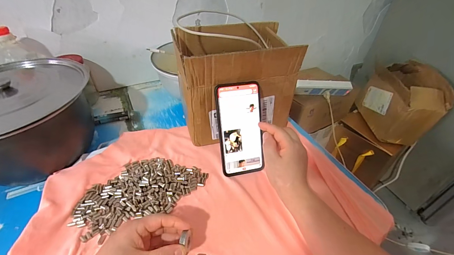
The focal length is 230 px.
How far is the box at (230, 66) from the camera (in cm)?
45.7
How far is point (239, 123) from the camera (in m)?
0.398
